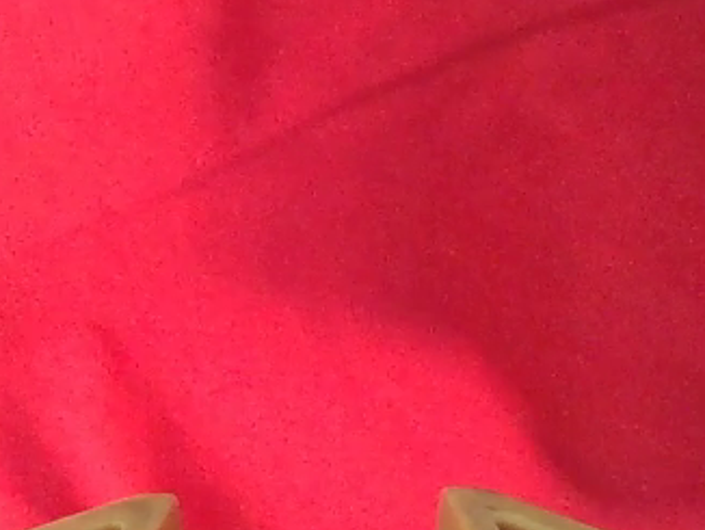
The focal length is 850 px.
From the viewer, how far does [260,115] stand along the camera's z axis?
12.7cm

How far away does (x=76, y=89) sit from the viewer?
5.36 inches

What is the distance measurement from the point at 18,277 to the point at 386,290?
6.8 centimetres

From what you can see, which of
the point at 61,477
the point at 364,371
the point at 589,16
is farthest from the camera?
the point at 61,477

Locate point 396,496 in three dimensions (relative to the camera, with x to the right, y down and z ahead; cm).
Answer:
(0.7, 3.7, 13.7)

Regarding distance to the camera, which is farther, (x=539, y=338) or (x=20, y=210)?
(x=20, y=210)

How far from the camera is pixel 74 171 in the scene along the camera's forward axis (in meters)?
0.14

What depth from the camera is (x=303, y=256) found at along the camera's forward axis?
13.0 cm

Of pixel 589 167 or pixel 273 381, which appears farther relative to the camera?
pixel 273 381

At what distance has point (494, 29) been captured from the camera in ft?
0.38

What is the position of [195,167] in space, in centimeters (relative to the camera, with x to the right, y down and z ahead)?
(-2.5, -1.5, 13.3)

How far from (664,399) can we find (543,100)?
0.146 ft

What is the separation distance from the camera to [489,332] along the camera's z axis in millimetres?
121

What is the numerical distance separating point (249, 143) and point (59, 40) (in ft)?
0.12

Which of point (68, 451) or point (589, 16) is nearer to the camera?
point (589, 16)

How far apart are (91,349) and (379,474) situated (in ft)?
0.17

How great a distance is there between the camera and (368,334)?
0.13 metres

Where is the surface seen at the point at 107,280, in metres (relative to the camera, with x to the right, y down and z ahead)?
(-0.042, 0.003, 0.143)

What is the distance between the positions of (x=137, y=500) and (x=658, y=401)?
7.3 cm

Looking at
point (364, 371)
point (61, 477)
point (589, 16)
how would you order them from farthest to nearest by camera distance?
point (61, 477) → point (364, 371) → point (589, 16)

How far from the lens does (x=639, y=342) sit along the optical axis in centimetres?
12.0

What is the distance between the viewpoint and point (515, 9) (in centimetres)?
11.4

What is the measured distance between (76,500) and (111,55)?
0.08 meters
